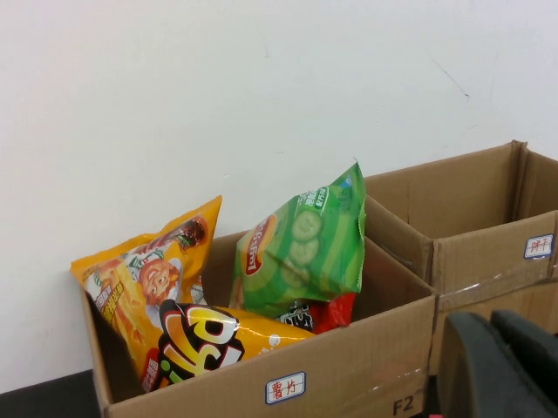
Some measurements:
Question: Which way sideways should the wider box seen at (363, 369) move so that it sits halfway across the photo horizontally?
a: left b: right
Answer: a

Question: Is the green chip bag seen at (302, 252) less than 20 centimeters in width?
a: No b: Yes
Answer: b

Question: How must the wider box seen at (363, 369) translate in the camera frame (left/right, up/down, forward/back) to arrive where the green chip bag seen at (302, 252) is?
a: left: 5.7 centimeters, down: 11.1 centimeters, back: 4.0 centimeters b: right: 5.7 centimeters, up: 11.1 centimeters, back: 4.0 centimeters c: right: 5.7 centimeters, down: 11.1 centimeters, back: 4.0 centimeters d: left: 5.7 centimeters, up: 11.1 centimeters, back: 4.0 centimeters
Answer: d

